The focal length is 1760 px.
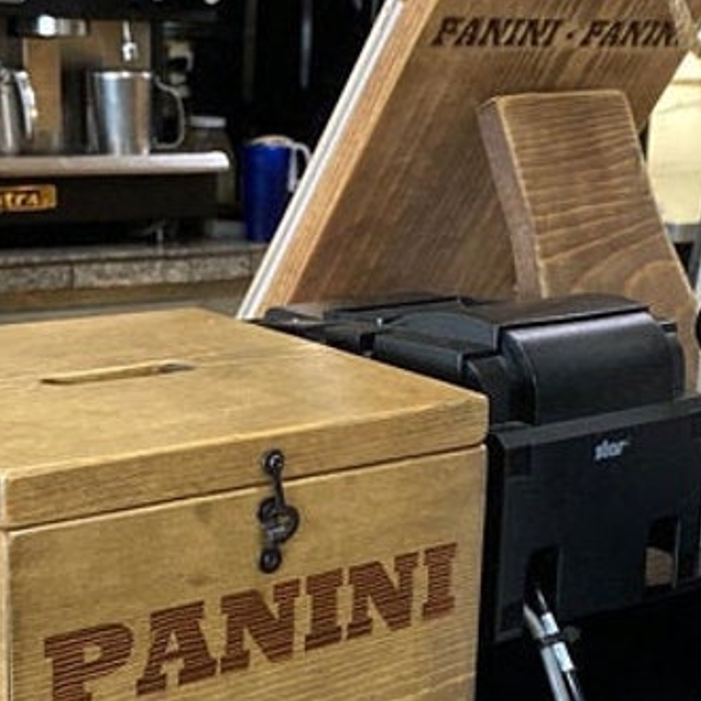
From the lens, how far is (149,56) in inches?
114

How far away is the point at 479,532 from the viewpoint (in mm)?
777

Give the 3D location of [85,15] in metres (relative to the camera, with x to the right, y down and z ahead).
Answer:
(-0.40, -0.50, 2.71)

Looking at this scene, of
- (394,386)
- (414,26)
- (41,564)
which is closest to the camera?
(41,564)

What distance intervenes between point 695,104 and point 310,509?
11.2 feet

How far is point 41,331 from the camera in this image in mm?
854

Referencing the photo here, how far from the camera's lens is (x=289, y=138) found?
3.25 m

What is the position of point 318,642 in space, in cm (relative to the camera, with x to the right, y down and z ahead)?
(-1, 12, 72)

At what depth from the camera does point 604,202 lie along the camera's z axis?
1173mm

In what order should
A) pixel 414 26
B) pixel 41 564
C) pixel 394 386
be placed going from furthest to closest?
pixel 414 26, pixel 394 386, pixel 41 564

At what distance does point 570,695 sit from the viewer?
33.1 inches

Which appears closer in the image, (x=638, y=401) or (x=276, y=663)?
(x=276, y=663)

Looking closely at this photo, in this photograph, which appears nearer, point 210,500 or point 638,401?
point 210,500

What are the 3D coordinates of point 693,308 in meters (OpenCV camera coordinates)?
(0.24, -0.03, 1.23)

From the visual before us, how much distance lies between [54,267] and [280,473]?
2.11 metres

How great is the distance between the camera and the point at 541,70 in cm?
114

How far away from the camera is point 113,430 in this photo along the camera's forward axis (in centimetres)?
67

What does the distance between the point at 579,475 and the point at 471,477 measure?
0.28 ft

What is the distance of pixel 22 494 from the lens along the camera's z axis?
24.2 inches

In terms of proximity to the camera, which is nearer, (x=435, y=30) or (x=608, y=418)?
(x=608, y=418)

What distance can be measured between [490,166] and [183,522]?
1.76 feet

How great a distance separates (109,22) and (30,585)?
2.29 m

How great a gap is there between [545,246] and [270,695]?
19.4 inches
